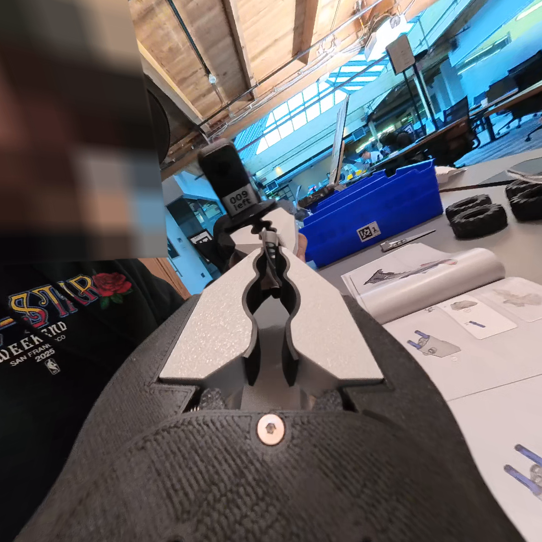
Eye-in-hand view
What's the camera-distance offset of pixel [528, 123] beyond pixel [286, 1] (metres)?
Pixel [528, 123] is farther from the camera than pixel [286, 1] by 0.96 m.
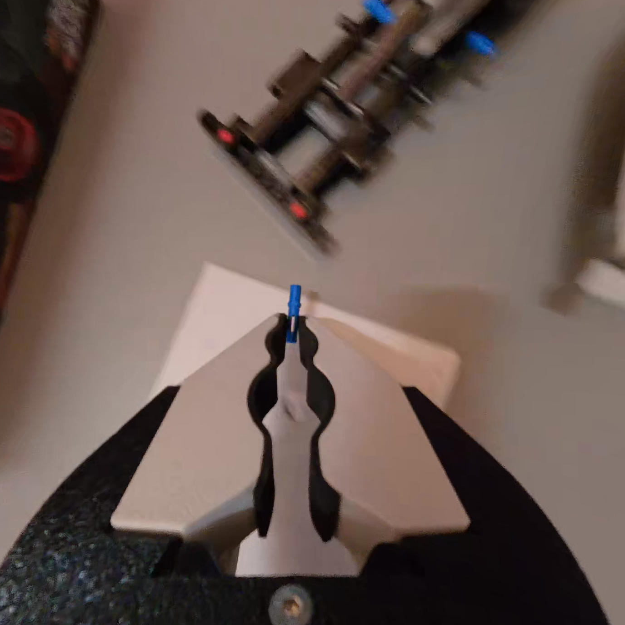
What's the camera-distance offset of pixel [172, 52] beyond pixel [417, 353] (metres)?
Pixel [172, 52] is farther from the camera than pixel [417, 353] by 0.03 m.
